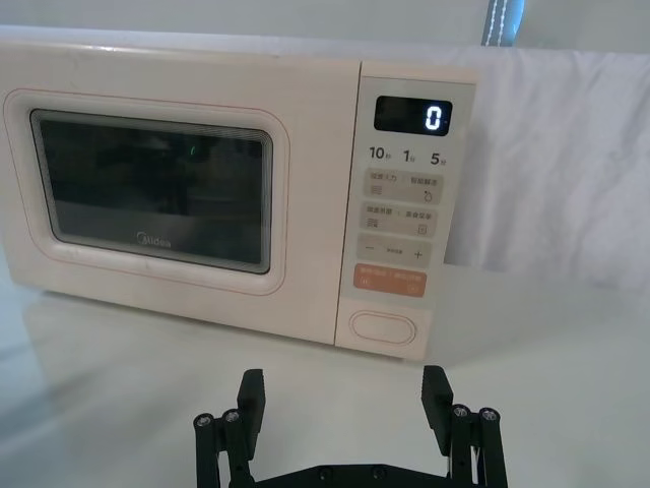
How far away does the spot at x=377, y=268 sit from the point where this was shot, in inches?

The spot at x=377, y=268 sits about 12.9 in away.

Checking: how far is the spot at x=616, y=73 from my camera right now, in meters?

It's 0.533 m away.

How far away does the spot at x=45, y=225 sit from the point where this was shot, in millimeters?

That's 381 mm.

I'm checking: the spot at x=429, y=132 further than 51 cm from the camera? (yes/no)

no

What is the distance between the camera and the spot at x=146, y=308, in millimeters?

I'd estimate 393 mm.

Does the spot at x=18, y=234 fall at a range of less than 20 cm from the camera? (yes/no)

no

